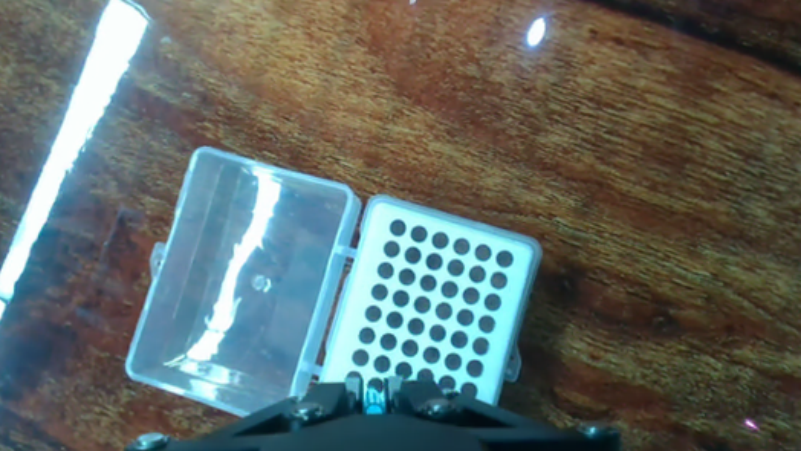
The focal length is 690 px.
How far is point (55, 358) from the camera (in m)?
0.379
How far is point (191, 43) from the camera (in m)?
0.393
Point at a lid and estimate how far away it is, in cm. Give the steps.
Position in the image: (243, 291)
Edges: (209, 403), (282, 170)
Span in pixels = sqrt((282 - 209)^2 + (403 - 170)^2) = 244 px
Actual span: about 13.0 cm
Distance = focal length * actual span / span in pixels = 690 * 13.0 / 244 = 36.8 cm
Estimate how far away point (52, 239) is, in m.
0.384
